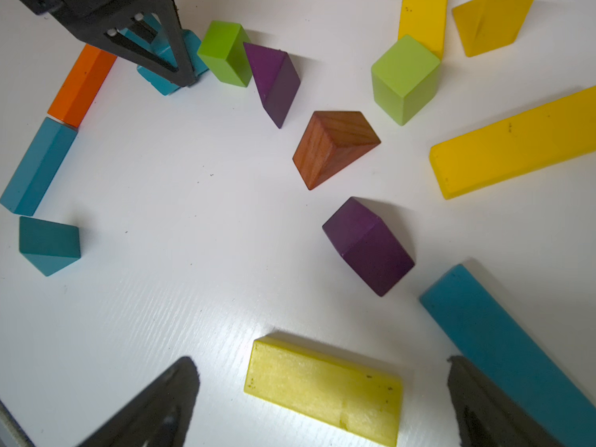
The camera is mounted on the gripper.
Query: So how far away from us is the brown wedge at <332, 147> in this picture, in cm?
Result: 16.0 centimeters
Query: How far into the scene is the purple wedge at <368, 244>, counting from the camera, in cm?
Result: 14.6 centimeters
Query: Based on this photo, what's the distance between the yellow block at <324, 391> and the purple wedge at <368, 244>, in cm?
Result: 8.0 centimeters
